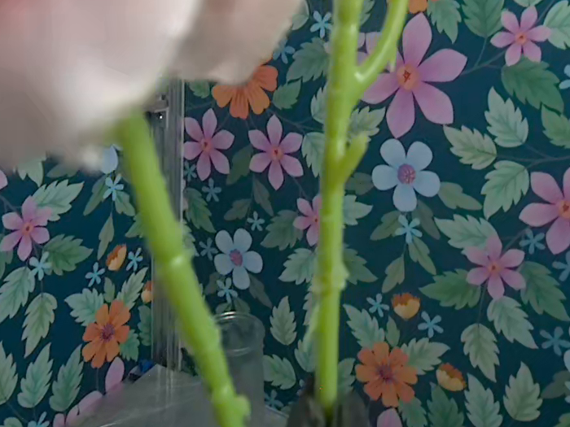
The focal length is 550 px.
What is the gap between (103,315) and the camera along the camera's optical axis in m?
0.835

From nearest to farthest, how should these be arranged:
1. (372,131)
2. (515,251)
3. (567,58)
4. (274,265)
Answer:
(567,58)
(515,251)
(372,131)
(274,265)

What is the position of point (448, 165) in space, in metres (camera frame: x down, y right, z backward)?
(-0.056, 0.201, -0.654)

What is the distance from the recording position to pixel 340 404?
9.2 centimetres

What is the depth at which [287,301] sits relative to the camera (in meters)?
0.832

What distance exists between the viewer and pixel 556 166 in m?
0.591

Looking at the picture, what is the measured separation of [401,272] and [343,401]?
25.77 inches

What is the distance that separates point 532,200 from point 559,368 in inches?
7.72

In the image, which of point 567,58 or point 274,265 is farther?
point 274,265

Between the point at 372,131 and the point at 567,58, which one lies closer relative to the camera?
the point at 567,58

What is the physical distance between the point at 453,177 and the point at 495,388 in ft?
0.850

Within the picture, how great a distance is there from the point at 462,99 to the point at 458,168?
8.0 cm

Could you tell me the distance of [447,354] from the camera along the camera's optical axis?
73.1 cm

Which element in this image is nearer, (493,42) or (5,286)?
(493,42)

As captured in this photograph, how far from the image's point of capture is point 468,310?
69.9 centimetres

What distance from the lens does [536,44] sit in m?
0.560

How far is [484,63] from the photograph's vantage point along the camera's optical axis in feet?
1.949

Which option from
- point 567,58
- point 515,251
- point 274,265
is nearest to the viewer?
point 567,58

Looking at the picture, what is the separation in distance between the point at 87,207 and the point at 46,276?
0.306 ft

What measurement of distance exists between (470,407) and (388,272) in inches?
7.58

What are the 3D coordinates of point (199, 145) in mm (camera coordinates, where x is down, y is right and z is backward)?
(-100, -128, -838)

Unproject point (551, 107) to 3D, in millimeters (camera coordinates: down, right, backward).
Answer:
(-110, 297, -573)

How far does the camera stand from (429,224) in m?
0.690
